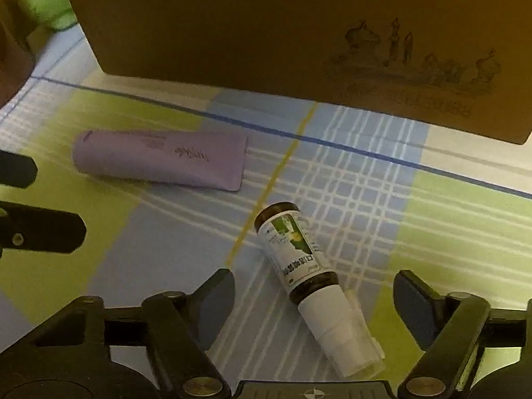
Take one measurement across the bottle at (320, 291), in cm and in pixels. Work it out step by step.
Real span ≈ 2.0 cm
Edge pixels: (297, 306), (338, 280)
Apparent span = √((338 - 297)² + (306 - 280)²) = 49 px
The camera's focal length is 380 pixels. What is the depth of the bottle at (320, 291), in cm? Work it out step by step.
Depth = focal length × real span / apparent span = 380 × 2.0 / 49 = 15.5 cm
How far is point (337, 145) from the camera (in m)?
0.225
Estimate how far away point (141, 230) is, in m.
0.197
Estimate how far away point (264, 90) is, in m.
0.251
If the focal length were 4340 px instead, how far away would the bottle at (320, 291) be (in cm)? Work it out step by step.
Depth = focal length × real span / apparent span = 4340 × 2.0 / 49 = 177.1 cm
